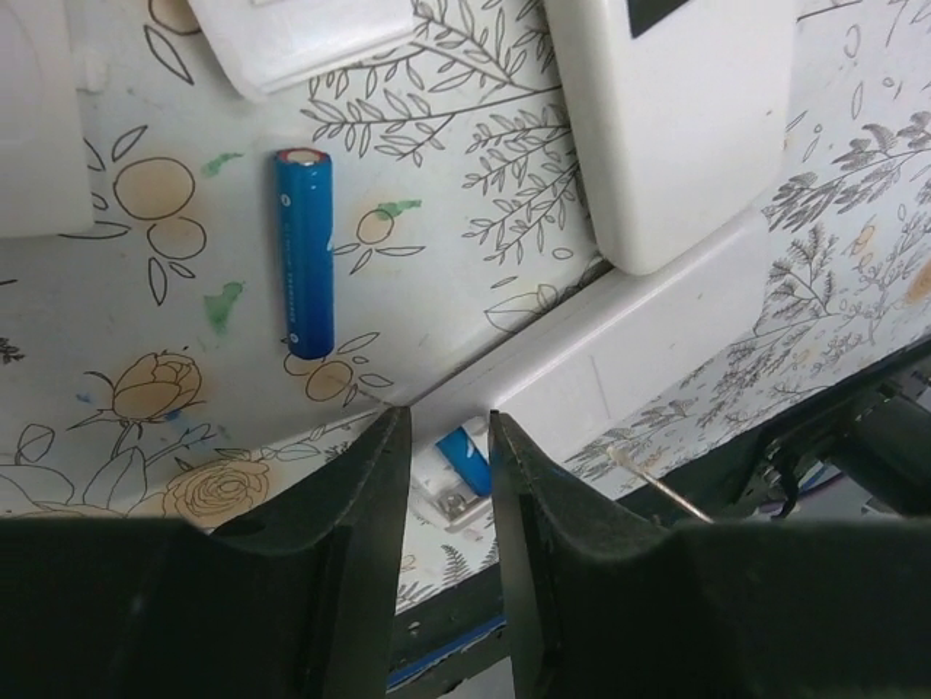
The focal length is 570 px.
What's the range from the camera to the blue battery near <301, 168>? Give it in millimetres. 99 millimetres.
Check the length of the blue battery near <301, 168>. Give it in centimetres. 4.3 centimetres.
